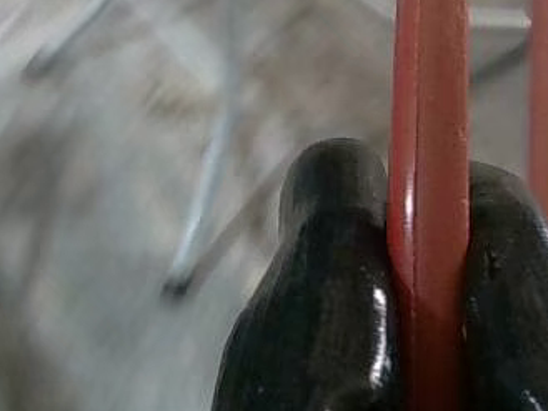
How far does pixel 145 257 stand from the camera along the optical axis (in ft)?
2.975

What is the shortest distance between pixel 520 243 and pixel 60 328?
904mm

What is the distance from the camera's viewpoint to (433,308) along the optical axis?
0.215 feet

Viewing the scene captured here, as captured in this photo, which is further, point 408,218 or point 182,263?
point 182,263

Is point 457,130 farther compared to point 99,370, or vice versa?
point 99,370

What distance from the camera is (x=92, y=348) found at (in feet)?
2.904

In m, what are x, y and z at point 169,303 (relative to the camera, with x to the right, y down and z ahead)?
(-0.126, 0.119, 0.871)

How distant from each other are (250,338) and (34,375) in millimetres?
905

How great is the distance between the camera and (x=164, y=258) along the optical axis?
897 millimetres

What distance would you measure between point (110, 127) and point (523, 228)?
3.292ft

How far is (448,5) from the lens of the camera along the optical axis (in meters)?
0.074

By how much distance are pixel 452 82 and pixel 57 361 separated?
0.894 m

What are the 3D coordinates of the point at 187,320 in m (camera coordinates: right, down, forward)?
(-0.102, 0.137, 0.856)

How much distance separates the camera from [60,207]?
0.985 metres

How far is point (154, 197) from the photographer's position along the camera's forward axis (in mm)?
941

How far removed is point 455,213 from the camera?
0.067m

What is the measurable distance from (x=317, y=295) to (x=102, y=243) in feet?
2.968

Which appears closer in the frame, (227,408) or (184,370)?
(227,408)

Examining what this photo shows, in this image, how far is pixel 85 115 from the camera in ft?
3.458

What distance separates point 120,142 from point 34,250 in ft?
0.607

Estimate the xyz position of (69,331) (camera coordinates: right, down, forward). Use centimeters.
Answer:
(-25.2, 15.5, 90.4)
